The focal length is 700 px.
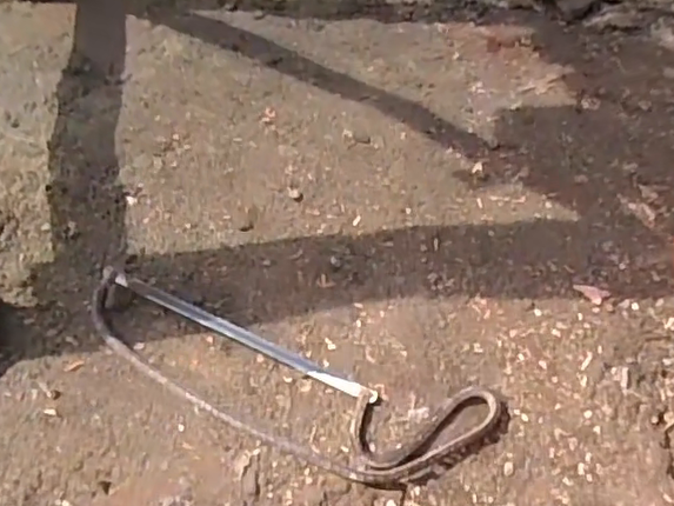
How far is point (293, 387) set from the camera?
0.683m

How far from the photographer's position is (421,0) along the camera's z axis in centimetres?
111.7

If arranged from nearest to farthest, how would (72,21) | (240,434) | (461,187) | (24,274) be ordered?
(240,434) < (24,274) < (461,187) < (72,21)

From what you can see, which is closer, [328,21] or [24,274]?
[24,274]

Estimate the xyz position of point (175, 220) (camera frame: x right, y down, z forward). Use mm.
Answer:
(-184, -37, 792)

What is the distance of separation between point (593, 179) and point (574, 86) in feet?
0.622

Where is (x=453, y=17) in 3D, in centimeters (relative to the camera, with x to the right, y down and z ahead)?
(18.2, -36.9, 108.8)

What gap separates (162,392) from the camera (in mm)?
668

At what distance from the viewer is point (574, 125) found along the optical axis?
0.973 m

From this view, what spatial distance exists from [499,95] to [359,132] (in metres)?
0.237

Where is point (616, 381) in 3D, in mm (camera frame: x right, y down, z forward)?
(294, 135, 730)

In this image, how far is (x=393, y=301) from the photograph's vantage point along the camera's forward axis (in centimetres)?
75.0

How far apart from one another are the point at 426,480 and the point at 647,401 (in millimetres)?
268

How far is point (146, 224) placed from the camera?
30.88 inches

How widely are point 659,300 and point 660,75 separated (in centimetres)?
43.4

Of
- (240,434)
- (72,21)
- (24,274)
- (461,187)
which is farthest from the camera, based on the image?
(72,21)

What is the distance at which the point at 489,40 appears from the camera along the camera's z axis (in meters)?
1.067

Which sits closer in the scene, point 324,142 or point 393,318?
point 393,318

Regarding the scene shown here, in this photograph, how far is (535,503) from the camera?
25.50 inches

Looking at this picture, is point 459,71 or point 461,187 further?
point 459,71

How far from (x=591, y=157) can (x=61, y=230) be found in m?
0.675

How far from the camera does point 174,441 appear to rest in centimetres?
64.5

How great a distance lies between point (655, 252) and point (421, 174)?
0.975ft
